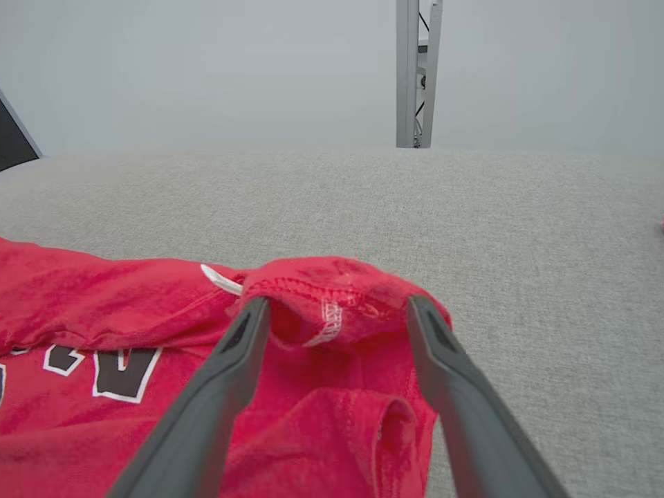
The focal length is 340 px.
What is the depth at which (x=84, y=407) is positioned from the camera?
0.542 feet

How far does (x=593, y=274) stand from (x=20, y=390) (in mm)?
332

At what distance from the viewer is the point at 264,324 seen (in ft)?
0.318

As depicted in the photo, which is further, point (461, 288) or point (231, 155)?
point (231, 155)

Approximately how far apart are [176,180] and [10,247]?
0.539 ft

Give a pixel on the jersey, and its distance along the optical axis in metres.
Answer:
[97, 324], 0.183 metres

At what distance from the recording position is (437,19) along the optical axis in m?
0.564

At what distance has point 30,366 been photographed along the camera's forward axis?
7.20 inches

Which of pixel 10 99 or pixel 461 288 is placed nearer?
pixel 461 288

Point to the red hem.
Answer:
[333, 312]

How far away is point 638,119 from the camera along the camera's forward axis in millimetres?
561

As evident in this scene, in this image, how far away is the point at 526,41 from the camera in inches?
21.49

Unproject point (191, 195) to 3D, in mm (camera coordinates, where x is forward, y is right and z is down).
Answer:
(335, -137, -52)

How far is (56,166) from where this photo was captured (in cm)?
48.6

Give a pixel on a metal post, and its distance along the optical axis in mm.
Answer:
(409,70), 617 mm

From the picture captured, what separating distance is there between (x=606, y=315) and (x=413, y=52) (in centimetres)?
56.0

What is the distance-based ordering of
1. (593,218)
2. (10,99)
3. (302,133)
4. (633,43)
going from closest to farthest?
(593,218), (633,43), (302,133), (10,99)

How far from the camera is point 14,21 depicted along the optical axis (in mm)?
730

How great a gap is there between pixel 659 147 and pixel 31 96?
1342 millimetres

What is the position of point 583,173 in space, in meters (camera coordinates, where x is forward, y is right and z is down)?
(0.311, 0.228, -0.069)
